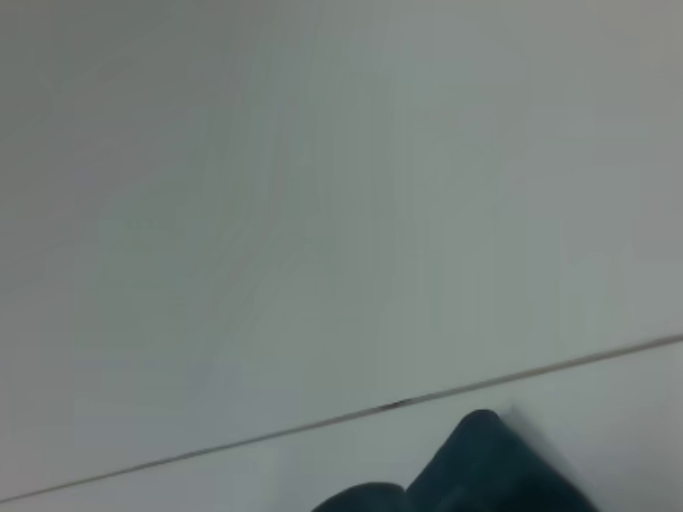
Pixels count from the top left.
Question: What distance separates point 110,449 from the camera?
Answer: about 0.542 meters

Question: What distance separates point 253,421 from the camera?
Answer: about 0.497 meters

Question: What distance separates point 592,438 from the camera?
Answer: about 0.398 meters

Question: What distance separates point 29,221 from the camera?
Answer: about 0.696 meters

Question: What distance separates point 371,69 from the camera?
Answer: about 0.582 meters

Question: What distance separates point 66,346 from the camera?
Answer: about 0.606 meters

